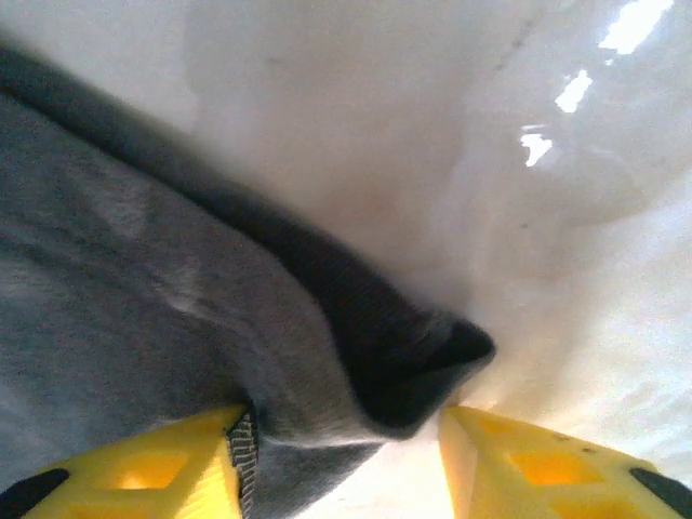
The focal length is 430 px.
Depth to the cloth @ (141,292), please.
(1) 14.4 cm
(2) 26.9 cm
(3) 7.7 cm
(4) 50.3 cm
(3) 7.7 cm
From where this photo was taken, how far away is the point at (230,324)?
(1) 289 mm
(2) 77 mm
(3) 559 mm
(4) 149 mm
(2) 77 mm
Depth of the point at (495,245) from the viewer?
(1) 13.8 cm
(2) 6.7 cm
(2) 6.7 cm
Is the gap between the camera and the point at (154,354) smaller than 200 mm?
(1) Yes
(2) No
(1) Yes
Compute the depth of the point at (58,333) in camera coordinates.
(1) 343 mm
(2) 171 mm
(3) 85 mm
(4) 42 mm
(3) 85 mm
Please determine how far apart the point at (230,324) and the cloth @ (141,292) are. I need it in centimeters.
1.7 cm.
